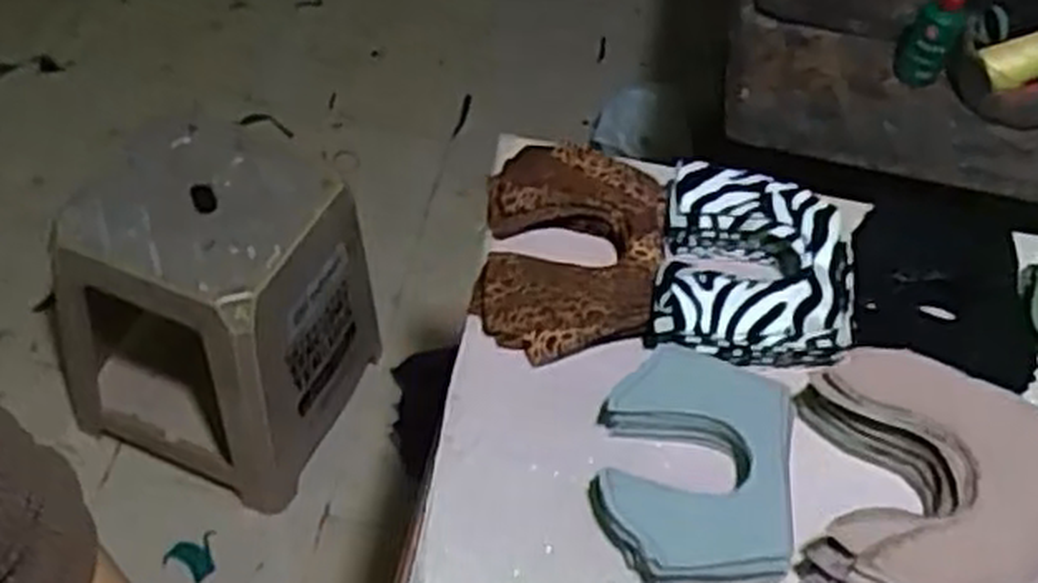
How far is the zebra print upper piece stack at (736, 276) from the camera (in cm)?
75.5
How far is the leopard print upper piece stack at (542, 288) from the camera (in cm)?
76.5
